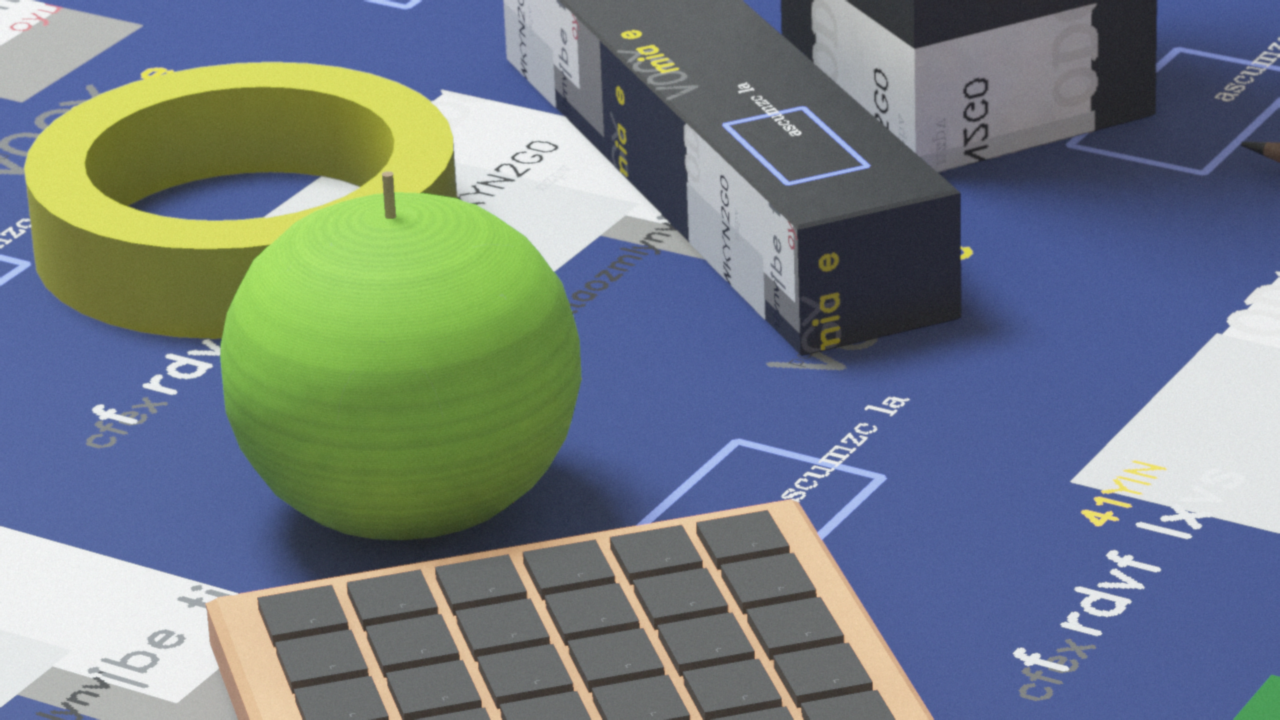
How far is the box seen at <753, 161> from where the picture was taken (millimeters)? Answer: About 1120 mm.
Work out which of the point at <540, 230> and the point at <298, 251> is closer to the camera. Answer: The point at <298, 251>.
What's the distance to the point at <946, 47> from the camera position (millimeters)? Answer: About 1173 mm.
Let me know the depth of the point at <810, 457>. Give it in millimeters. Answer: About 1063 mm.
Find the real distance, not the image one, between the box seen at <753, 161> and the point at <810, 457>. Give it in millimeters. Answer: About 90 mm.
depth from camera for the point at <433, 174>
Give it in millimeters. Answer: About 1144 mm.
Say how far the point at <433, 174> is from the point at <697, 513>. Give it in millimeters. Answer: About 143 mm.
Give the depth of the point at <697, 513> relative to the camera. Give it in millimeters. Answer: About 1043 mm.
